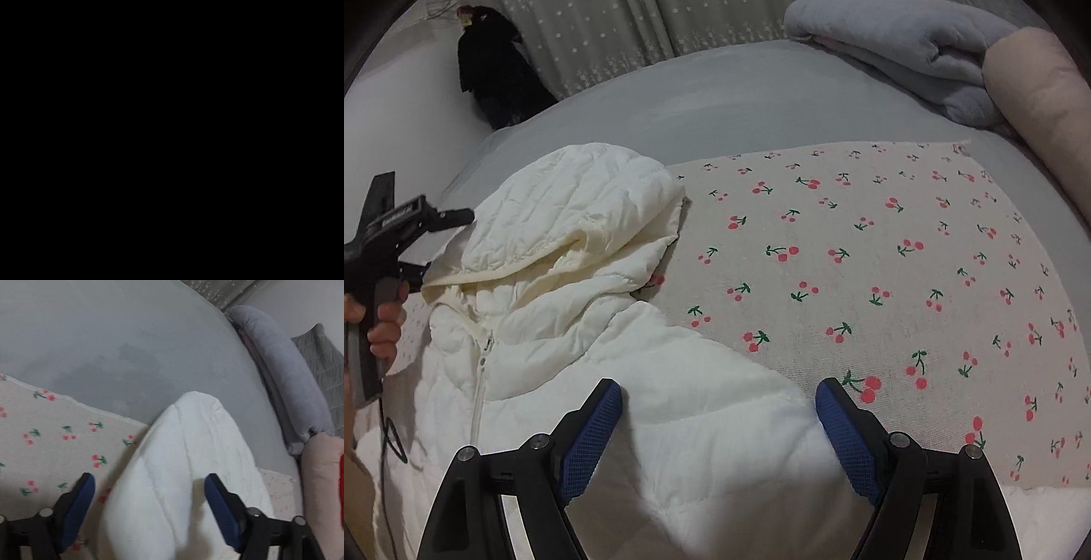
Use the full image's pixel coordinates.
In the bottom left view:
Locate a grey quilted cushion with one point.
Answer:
[343,385]

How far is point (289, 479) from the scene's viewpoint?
1.405 feet

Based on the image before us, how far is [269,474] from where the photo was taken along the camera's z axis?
0.329 m

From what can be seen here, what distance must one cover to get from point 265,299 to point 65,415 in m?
2.380

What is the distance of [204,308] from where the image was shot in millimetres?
635

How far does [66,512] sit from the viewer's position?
0.203 ft

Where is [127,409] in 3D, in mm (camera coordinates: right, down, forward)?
(-38, -9, 152)

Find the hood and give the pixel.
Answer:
[180, 479]

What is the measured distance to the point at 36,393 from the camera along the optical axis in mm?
101

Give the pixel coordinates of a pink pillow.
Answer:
[328, 479]

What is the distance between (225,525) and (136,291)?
40.4 centimetres

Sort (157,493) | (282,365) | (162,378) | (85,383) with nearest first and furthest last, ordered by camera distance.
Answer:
(157,493) → (85,383) → (162,378) → (282,365)

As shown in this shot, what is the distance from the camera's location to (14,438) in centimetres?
8.0

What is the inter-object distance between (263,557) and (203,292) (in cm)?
218.3

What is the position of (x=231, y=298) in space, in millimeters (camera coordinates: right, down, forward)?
(737, -1417, 1673)

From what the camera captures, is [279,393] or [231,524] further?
[279,393]

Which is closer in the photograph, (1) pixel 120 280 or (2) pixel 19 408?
(2) pixel 19 408

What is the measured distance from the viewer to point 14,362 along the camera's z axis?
0.095 meters

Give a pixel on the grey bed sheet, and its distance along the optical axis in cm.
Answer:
(68, 332), 14.5 cm

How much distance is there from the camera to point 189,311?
45.2 cm

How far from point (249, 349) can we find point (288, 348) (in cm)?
20.5
